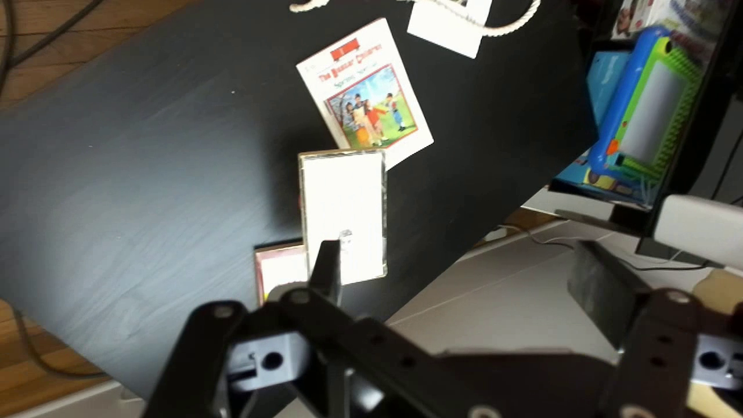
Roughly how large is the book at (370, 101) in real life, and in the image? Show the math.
Physical size ~ 19.1 cm
Endpoints: (339, 40), (401, 160)
Size in the image = sqrt((401 - 339)**2 + (160 - 40)**2) = 135 px
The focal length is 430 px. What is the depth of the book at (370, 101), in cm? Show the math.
Distance from the camera = focal length * physical size / size in the image = 430 * 19.1 / 135 = 60.8 cm
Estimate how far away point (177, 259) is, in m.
0.549
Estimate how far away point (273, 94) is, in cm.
54.1
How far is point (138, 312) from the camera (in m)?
0.546
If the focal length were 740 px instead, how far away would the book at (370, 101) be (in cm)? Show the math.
Distance from the camera = focal length * physical size / size in the image = 740 * 19.1 / 135 = 104.7 cm
